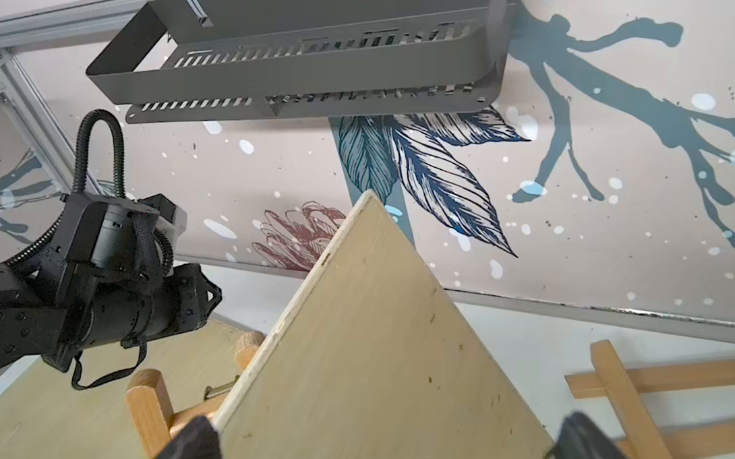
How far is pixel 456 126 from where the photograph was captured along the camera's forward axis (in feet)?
1.70

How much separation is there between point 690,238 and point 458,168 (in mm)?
263

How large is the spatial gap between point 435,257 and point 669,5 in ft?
1.31

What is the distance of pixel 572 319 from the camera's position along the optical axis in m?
0.56

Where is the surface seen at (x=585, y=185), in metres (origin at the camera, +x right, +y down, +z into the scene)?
(0.246, -0.048, 0.498)

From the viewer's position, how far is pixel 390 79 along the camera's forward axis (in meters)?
0.32

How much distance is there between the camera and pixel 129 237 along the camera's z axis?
1.366 feet

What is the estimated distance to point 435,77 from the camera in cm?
30.4

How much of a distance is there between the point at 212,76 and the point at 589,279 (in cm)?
48.8

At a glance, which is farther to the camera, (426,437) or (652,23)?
(652,23)

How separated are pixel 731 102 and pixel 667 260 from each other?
0.614ft

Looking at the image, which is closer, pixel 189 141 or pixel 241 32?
pixel 241 32

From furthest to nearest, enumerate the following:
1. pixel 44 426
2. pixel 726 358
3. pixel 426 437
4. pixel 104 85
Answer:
pixel 44 426 → pixel 726 358 → pixel 104 85 → pixel 426 437

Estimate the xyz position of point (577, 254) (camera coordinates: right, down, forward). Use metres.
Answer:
(0.261, 0.026, 0.556)

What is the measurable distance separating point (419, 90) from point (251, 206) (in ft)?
1.54

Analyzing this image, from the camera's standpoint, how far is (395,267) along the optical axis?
28.2 centimetres

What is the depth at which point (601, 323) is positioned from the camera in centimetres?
54.7

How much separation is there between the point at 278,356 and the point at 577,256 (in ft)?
1.50

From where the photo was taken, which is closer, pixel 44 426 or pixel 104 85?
pixel 104 85

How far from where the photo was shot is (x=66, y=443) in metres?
0.60

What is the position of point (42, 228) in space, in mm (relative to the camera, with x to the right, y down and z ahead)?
(-574, -7, 835)

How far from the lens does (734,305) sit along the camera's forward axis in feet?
1.67

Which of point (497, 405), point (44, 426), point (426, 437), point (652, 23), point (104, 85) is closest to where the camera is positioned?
point (426, 437)
